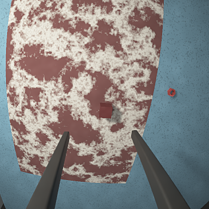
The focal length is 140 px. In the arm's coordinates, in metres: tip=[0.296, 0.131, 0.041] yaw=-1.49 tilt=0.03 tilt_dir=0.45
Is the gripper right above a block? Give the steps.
Block: at (105, 110)
Spot straight below the gripper: (97, 101)
Offset right in the image ≈ 0.014 m
Offset up in the image ≈ -0.011 m
Image right, in the arm's axes = (cos(yaw), sin(yaw)) = (cos(-1.49), sin(-1.49)) = (0.081, -0.997)
Image up, in the arm's axes = (-sin(yaw), cos(yaw)) = (0.997, 0.081)
Move = offset right * image right + offset up * image up = 0.014 * (0.081, -0.997) + (-0.011) * (0.997, 0.081) = (-0.010, -0.015) m
New position = tip + move = (0.296, 0.131) + (-0.010, -0.015) = (0.286, 0.116) m
Length of the move = sqrt((-0.010)^2 + (-0.015)^2) = 0.018 m
Lined up (within 0.02 m)? 0.018 < 0.02, so yes
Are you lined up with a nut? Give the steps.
Nut: at (173, 92)
Spot straight below the gripper: (97, 101)
Offset right in the image ≈ 0.167 m
Offset up in the image ≈ 0.020 m
Image right, in the arm's axes = (cos(yaw), sin(yaw)) = (cos(-1.49), sin(-1.49)) = (0.081, -0.997)
Image up, in the arm's axes = (-sin(yaw), cos(yaw)) = (0.997, 0.081)
Move = offset right * image right + offset up * image up = 0.167 * (0.081, -0.997) + 0.020 * (0.997, 0.081) = (0.033, -0.165) m
New position = tip + move = (0.296, 0.131) + (0.033, -0.165) = (0.329, -0.034) m
Length of the move = sqrt(0.033^2 + (-0.165)^2) = 0.168 m
Lined up (within 0.02 m)? 0.168 >= 0.02, so no
